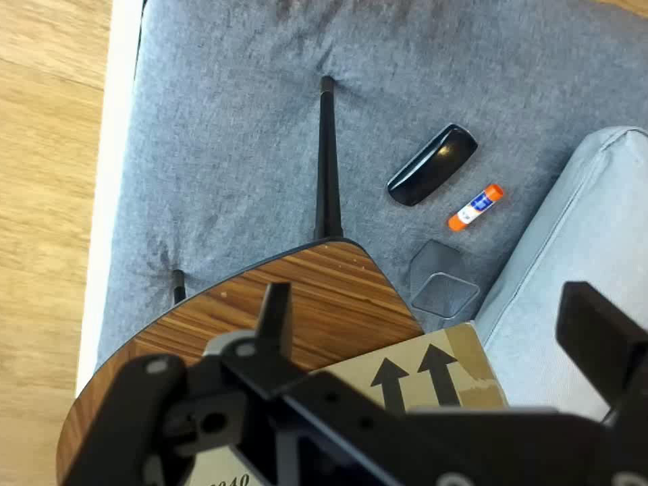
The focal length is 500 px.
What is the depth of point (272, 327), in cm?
12.7
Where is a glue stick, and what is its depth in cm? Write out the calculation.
Position in the image: (460, 220)
Opposite edges: (450, 228), (499, 187)
Size in pixels = sqrt((499 - 450)^2 + (228 - 187)^2) = 64 px
Actual size: about 10.7 cm
Depth = focal length * actual size / size in pixels = 500 * 10.7 / 64 = 83.6 cm
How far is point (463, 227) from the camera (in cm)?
87.1
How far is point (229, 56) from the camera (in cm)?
72.2
